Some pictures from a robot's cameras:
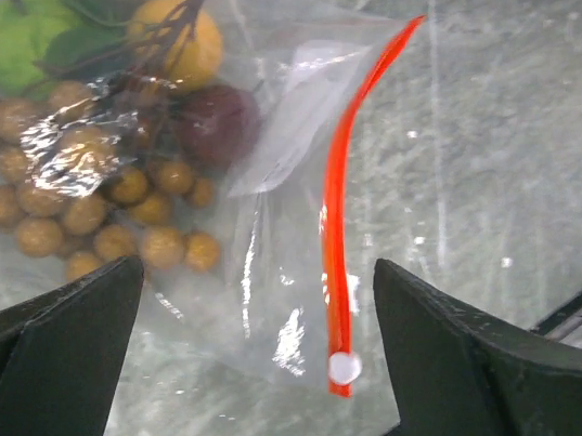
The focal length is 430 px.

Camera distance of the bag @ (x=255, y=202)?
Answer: 0.322 m.
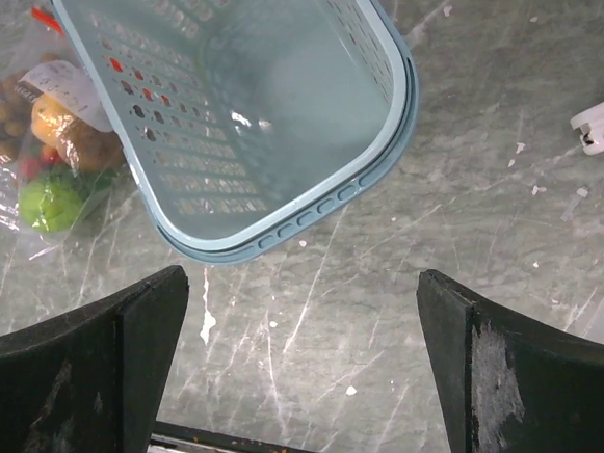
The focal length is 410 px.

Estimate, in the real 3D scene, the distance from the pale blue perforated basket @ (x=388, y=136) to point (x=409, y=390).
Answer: 0.279 m or so.
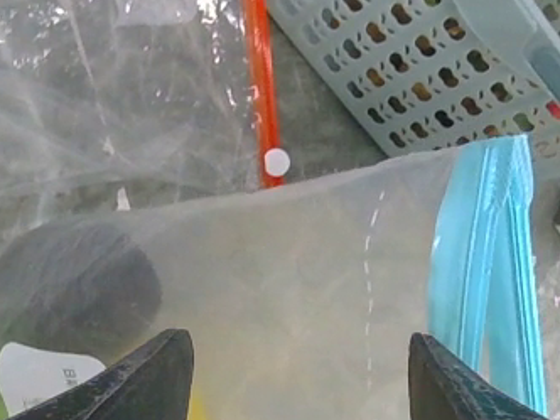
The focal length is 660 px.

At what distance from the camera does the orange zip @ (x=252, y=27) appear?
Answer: The camera is 0.390 m from the orange zip @ (x=252, y=27).
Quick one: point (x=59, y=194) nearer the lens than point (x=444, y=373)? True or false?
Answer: false
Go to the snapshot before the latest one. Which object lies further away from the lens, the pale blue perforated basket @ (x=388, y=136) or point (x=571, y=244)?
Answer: I'd go with point (x=571, y=244).
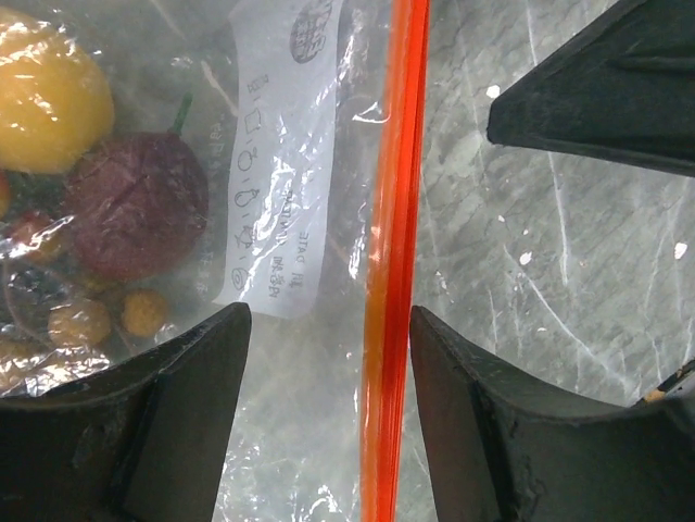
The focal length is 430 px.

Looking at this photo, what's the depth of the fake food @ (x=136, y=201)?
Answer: Looks like 0.164 m.
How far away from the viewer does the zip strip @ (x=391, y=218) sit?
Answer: Its depth is about 0.144 m.
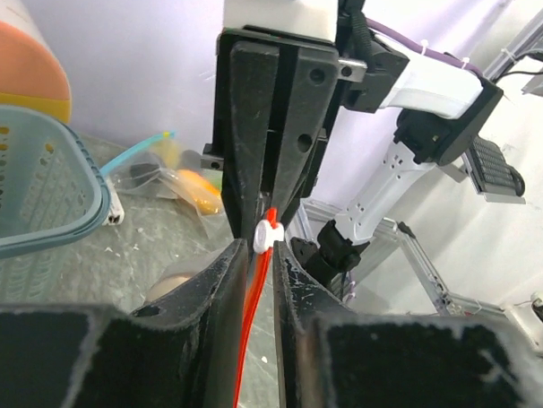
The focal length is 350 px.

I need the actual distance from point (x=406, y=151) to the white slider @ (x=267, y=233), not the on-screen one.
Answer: ~0.414 m
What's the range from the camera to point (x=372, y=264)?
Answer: The depth is 1.280 m.
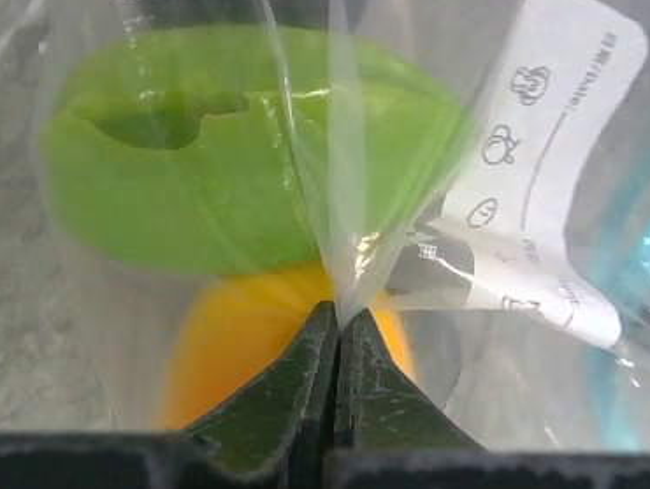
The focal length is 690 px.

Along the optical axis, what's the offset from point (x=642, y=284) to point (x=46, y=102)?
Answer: Around 0.051 m, I think.
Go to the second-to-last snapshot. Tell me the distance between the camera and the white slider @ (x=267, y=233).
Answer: About 0.169 m.
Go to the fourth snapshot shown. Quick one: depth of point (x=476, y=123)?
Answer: 0.228 m from the camera.
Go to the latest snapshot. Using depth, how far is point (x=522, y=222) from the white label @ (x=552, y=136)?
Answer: Just about 0.023 m.
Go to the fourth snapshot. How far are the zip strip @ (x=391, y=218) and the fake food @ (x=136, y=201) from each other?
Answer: I get 0.099 m.
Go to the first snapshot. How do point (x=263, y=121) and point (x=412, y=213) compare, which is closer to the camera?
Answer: Closer: point (x=263, y=121)
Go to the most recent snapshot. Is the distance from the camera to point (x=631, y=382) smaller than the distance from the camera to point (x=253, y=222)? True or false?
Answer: false
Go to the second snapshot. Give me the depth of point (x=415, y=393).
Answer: Somewhere near 0.398 m.
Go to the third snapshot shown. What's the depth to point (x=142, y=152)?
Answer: 0.375 m from the camera.
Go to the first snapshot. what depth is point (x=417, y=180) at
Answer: Looks like 0.383 m.
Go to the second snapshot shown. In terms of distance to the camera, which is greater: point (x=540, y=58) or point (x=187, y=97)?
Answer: Point (x=187, y=97) sits farther back.
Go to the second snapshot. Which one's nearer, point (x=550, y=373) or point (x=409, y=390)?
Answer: Point (x=550, y=373) is the nearer one.
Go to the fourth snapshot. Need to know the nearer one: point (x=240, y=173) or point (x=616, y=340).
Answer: Point (x=240, y=173), I think.
